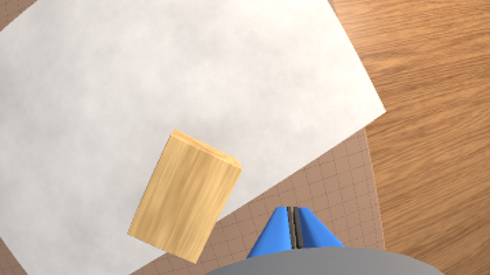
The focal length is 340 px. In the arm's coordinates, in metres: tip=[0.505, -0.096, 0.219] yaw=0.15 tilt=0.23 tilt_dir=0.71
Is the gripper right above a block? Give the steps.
Block: at (184, 196)
Where the gripper would land: (246, 153)
Error right in the image ≈ -0.052 m
Error up in the image ≈ -0.024 m
Image right, in the arm's axes = (cos(yaw), sin(yaw)) = (cos(0.15), sin(0.15)) = (0.989, 0.149)
Image up, in the arm's axes = (-sin(yaw), cos(yaw)) = (-0.149, 0.989)
Move = error right × image right + error up × image up = -0.052 × (0.989, 0.149) + (-0.024) × (-0.149, 0.989) = (-0.048, -0.031) m
New position = tip + move = (0.505, -0.096) + (-0.048, -0.031) = (0.457, -0.127) m
Length of the move = √((-0.048)² + (-0.031)²) = 0.057 m
Lined up (within 0.02 m)? 0.057 ≥ 0.02, so no
